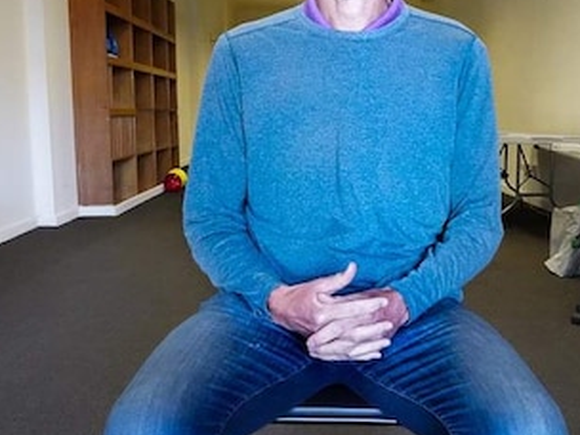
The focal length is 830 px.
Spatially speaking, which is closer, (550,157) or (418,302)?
(418,302)

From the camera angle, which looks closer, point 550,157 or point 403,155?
point 403,155

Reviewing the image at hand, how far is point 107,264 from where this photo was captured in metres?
4.78

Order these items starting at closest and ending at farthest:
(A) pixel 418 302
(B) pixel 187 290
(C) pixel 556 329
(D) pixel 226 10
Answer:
(A) pixel 418 302, (C) pixel 556 329, (B) pixel 187 290, (D) pixel 226 10

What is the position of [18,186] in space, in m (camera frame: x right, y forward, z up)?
(-1.85, 5.96, 0.20)

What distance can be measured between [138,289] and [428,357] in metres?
3.13

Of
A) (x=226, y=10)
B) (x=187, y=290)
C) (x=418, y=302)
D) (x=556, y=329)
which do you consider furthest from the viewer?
(x=226, y=10)

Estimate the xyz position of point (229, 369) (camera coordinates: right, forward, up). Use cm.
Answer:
(-8, 110, -20)

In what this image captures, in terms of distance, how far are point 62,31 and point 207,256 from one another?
5.60 m

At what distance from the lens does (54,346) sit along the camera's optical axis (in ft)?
10.1

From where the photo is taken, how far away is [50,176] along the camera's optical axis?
6282 mm

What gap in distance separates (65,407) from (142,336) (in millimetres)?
770

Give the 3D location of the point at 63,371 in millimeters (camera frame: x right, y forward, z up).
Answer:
(-732, 2783, -508)

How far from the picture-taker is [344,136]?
1.23m

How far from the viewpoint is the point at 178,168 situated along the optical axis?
380 inches

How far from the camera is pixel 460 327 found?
3.79 ft

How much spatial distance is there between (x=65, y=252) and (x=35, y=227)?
117cm

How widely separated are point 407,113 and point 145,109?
7.26 m

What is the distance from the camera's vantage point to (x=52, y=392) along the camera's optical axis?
258cm

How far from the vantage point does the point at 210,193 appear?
1308 millimetres

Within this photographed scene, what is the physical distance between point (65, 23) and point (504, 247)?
12.1 ft

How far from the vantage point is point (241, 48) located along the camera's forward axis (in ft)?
4.31

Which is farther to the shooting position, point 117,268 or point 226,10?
point 226,10
